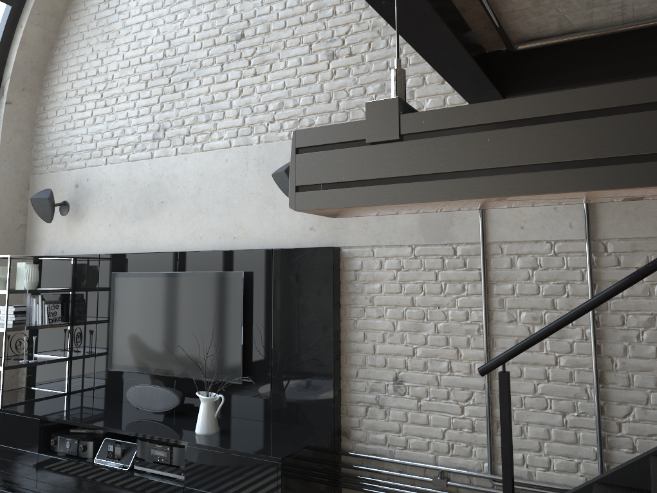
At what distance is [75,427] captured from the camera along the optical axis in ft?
13.8

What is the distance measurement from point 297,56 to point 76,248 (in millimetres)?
2667

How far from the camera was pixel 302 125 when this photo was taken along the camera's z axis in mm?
4020

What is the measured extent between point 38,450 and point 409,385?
8.77 ft

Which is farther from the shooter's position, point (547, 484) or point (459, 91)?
point (547, 484)

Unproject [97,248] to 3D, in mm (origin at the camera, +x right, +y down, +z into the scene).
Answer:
(-2009, 18, 4964)

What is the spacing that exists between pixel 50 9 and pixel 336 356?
426 cm

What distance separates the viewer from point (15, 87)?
5269mm

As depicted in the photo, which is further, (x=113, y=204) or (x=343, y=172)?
(x=113, y=204)

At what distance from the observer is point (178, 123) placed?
181 inches

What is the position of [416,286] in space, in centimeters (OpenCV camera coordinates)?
(54, 24, 356)

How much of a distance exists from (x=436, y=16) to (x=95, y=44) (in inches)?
177

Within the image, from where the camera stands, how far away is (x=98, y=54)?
5.10 m

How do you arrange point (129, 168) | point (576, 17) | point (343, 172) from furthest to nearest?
point (129, 168)
point (576, 17)
point (343, 172)

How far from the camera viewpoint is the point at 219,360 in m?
4.07

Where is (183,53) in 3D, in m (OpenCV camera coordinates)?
(-1.20, -1.59, 4.61)

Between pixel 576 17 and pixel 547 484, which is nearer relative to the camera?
pixel 576 17

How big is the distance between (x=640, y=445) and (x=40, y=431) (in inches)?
151

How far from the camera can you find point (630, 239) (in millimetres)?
3013

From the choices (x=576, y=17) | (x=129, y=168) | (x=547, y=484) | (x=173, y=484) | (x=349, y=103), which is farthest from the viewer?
(x=129, y=168)

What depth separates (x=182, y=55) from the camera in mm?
4618

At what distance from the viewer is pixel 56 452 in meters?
4.16

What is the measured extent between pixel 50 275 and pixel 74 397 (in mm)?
1113
